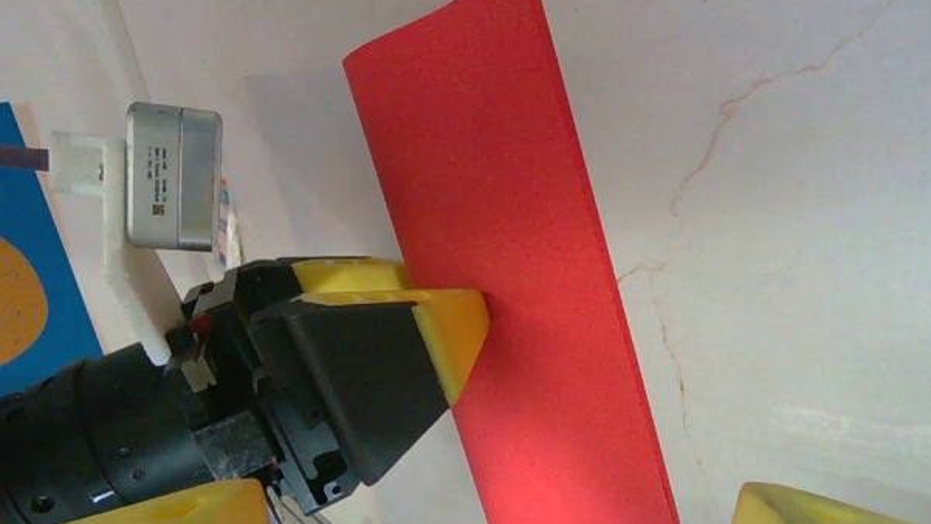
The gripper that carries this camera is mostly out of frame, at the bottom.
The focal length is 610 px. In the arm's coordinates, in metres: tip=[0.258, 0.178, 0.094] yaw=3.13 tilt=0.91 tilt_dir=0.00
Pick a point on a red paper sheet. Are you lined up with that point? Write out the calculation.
Red paper sheet: pixel (459, 90)
Going straight down, the gripper lands at: (787, 338)
Gap right in the image: about -0.128 m
Gap up in the image: about 0.040 m
Image right, in the arm's axes = (cos(yaw), sin(yaw)) = (cos(3.13), sin(3.13)) = (-1.000, 0.012)
Image up, in the arm's axes = (-sin(yaw), cos(yaw)) = (-0.012, -1.000)
Move = gap right * image right + gap up * image up = -0.128 * (-1.000, 0.012) + 0.040 * (-0.012, -1.000) = (0.128, -0.042) m
Goal = tip + move = (0.258, 0.178) + (0.128, -0.042) = (0.386, 0.136) m
Distance to move = sqrt(0.128^2 + (-0.042)^2) = 0.135 m
Lined up (within 0.02 m)? 0.135 >= 0.02, so no
